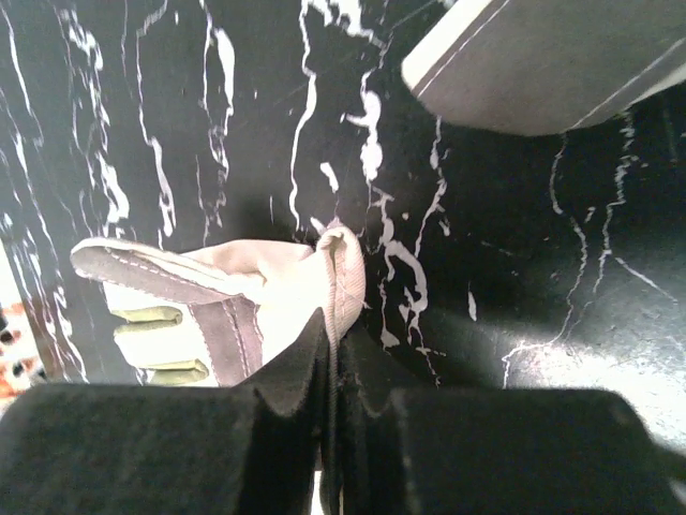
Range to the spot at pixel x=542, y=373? roughly 13.5 cm
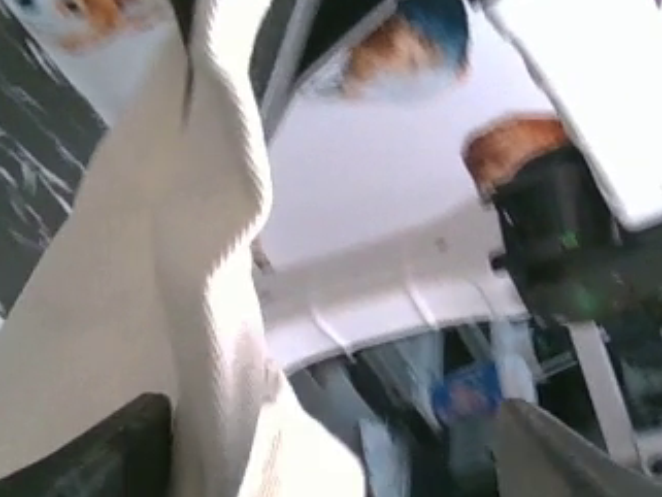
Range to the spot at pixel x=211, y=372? roughly 12.0 cm
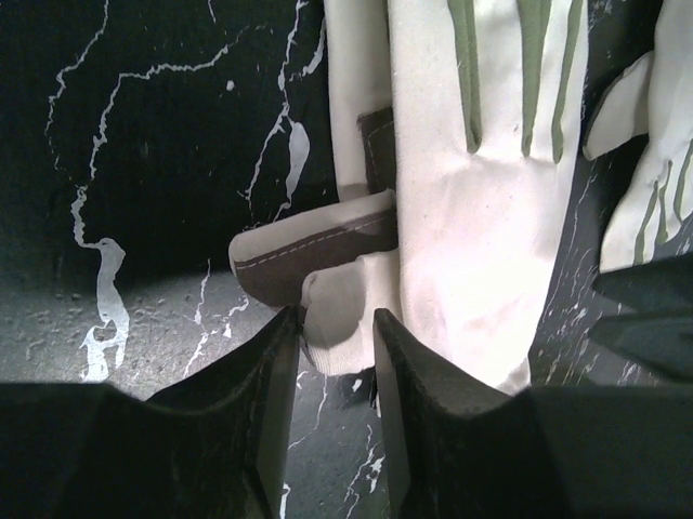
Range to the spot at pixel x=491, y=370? roughly 24.2 cm
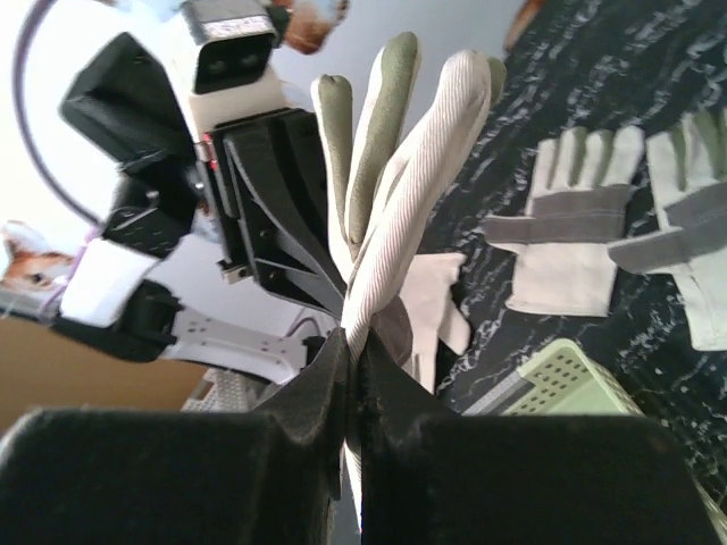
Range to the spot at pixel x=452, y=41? roughly 82.2 cm
